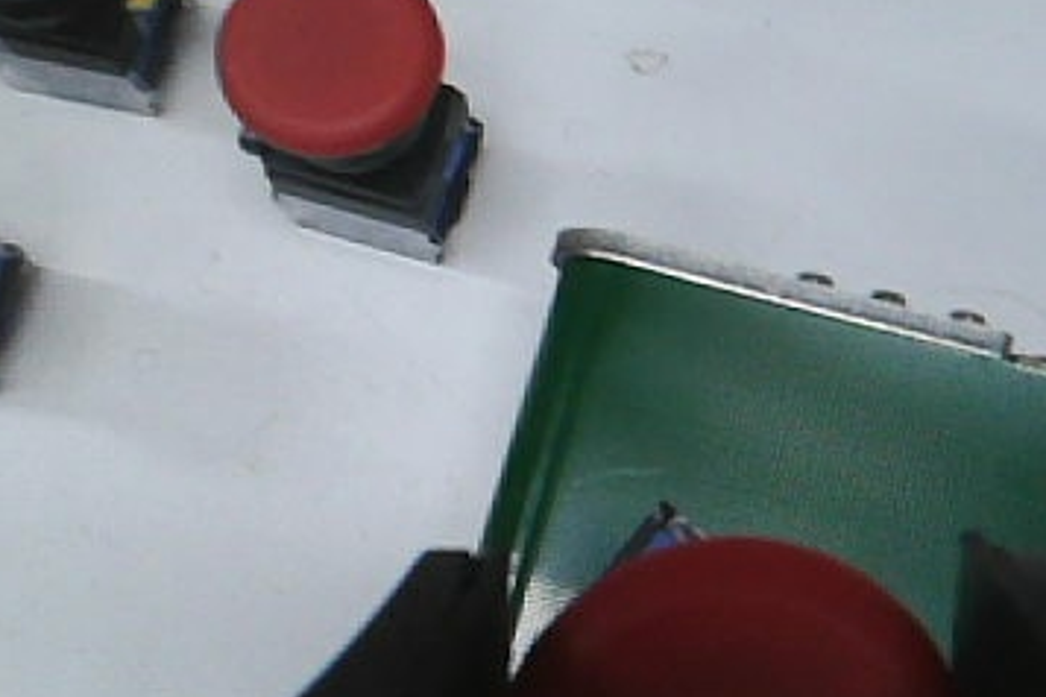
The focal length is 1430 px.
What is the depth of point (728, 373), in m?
0.243
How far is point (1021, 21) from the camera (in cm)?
34.3
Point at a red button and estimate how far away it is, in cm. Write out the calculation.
Pixel: (329, 45)
Endpoints: (218, 54), (443, 54)
Size in the image = 443 − 218 = 225 px
True size ≈ 3.8 cm
Depth = focal length × true size / size in the image = 1430 × 3.8 / 225 = 24.2 cm
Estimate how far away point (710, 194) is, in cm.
32.5
